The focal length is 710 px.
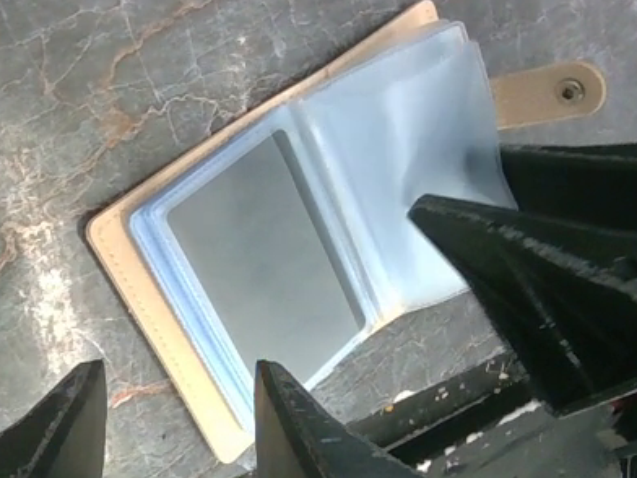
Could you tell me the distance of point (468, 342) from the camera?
333 millimetres

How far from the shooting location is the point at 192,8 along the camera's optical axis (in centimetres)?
22.2

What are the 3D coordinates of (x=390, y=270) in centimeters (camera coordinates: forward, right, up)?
(27.8, 2.6, -1.2)

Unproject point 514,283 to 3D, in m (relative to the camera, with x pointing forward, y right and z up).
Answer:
(0.224, 0.057, -0.014)

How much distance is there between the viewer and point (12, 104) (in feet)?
0.621

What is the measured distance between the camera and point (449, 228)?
0.764ft

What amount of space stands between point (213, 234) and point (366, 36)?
0.318ft

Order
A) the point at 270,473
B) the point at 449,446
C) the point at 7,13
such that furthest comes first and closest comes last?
1. the point at 449,446
2. the point at 7,13
3. the point at 270,473

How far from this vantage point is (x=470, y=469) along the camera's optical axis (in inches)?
13.69

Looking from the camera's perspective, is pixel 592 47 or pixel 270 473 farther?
pixel 592 47

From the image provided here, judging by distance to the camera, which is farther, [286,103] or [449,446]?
[449,446]

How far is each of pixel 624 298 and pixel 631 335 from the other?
1.8 centimetres

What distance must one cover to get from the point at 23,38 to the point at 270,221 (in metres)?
0.097

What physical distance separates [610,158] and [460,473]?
0.183 m

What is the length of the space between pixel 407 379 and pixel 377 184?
3.72 inches

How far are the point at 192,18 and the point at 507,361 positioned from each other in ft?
0.749

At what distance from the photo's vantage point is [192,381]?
23.8cm

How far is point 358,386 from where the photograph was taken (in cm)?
29.3

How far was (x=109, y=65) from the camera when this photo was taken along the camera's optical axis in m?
0.207

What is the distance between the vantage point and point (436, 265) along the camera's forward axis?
0.279m

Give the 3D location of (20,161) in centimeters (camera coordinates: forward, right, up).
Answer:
(19.3, -8.5, 2.3)

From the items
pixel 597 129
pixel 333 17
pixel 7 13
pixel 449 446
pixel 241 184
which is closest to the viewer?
pixel 7 13

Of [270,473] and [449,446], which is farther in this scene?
[449,446]
